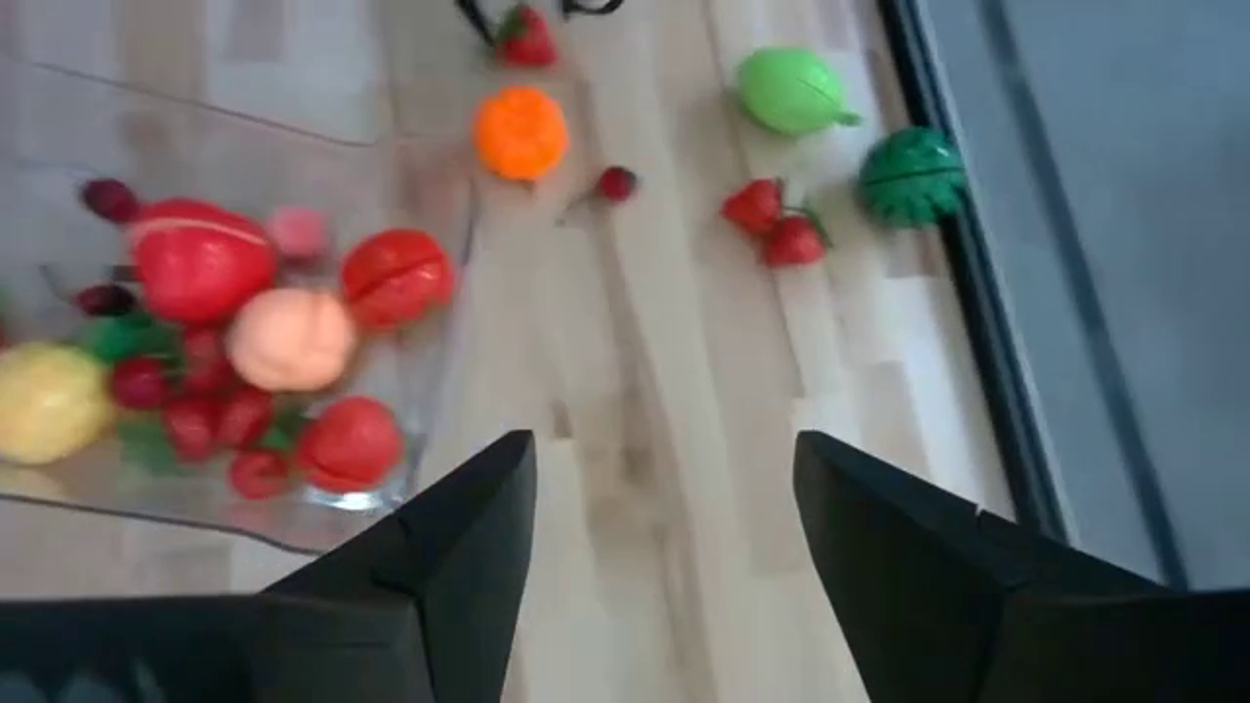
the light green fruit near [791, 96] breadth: 2.3 in
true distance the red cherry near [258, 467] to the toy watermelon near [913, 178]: 15.3 in
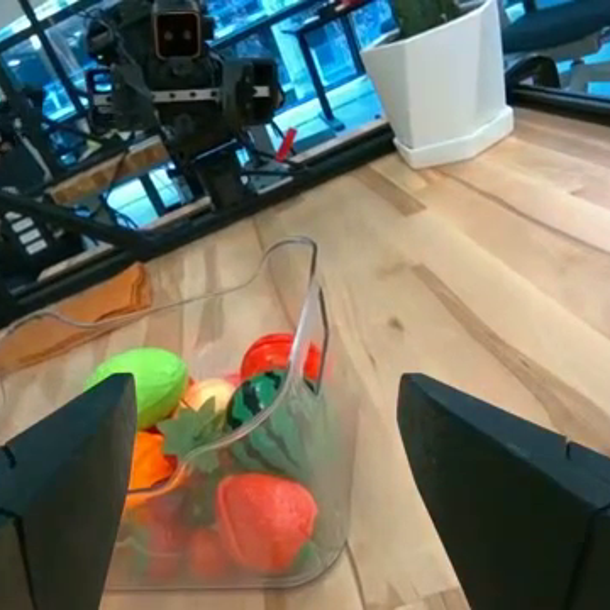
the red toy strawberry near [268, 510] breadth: 1.8 in
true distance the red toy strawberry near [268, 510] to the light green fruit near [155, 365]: 4.4 in
